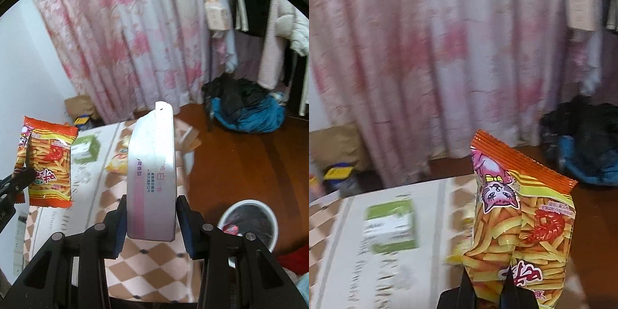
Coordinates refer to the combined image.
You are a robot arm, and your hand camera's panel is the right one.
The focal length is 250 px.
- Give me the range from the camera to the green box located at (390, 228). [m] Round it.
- I'd say 0.39 m.
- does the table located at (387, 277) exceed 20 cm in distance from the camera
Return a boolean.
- True
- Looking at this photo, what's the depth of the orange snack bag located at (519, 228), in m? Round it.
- The depth is 0.10 m.
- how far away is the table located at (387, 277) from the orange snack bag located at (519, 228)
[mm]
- Just about 361 mm.
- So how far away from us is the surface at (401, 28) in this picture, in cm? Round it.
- Depth: 82 cm.
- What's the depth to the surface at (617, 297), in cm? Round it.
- It's 63 cm away.
